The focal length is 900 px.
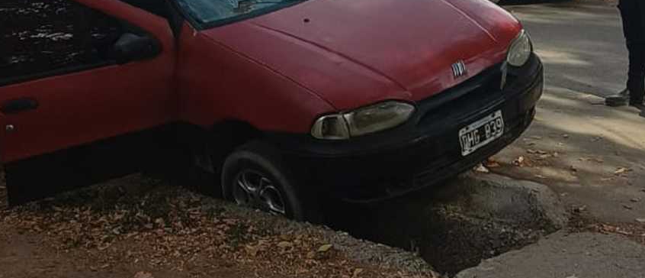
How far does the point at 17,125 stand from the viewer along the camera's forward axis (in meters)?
4.76

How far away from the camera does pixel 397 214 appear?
5213 millimetres

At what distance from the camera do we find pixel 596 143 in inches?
235

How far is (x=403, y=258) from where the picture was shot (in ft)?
14.0

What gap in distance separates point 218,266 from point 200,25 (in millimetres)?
1416

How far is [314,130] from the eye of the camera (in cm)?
436

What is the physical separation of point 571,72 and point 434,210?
349cm

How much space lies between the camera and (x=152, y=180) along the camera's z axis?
224 inches

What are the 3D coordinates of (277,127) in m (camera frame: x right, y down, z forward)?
(-0.23, -0.06, 4.51)

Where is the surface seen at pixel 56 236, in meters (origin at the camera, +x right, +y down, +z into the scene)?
(-1.47, 0.54, 4.90)

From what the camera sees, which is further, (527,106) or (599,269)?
(527,106)

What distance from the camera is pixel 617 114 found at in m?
6.60

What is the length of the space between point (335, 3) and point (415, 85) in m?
0.89

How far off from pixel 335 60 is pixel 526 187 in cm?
133

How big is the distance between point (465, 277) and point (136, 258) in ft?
5.41

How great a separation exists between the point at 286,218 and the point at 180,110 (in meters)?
0.91

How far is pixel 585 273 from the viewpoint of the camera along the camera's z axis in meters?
4.01

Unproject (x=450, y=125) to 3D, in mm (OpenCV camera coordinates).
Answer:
(638, -66, 4476)

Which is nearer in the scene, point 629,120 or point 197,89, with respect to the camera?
point 197,89

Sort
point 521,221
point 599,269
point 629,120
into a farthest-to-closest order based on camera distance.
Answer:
point 629,120
point 521,221
point 599,269

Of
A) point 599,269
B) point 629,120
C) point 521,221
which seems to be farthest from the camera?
point 629,120

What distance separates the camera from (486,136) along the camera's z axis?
15.3 ft

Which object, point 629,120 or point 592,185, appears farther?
point 629,120
